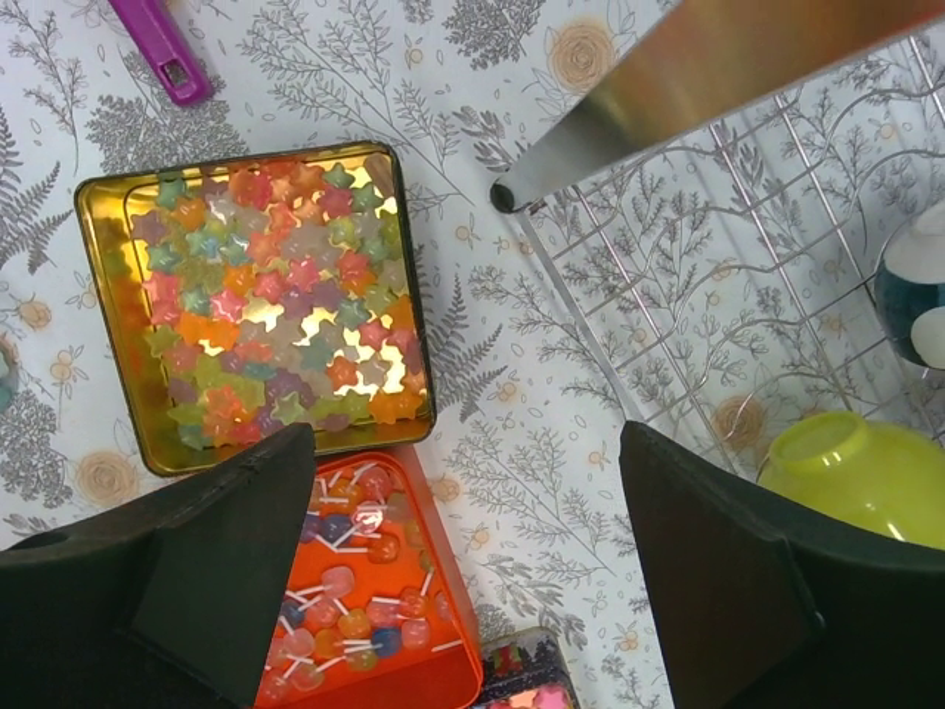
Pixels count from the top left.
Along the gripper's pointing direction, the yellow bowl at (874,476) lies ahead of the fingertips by 6 centimetres.
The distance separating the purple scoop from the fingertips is 31 centimetres.
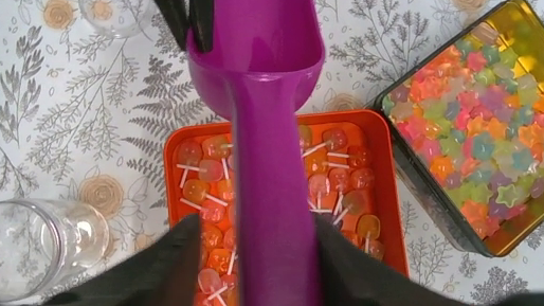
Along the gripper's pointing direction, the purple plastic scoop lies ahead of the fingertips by 4 centimetres.
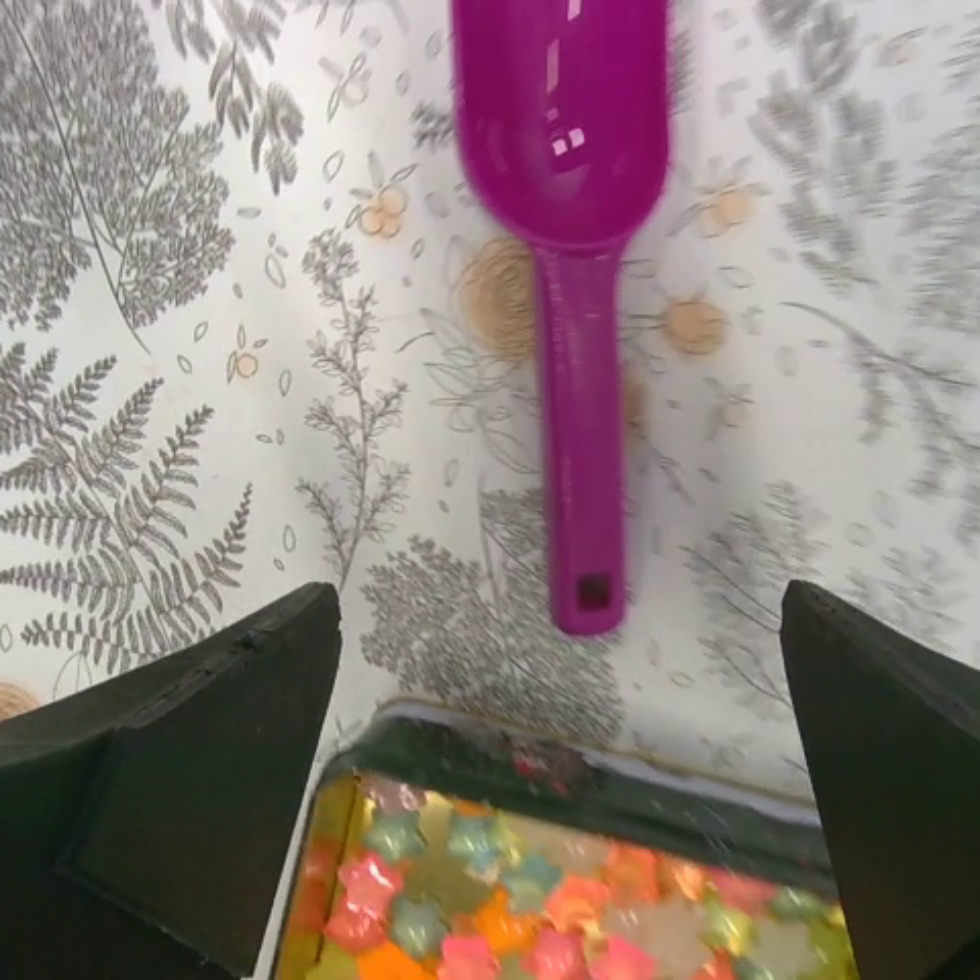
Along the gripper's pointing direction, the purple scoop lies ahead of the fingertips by 16 centimetres.
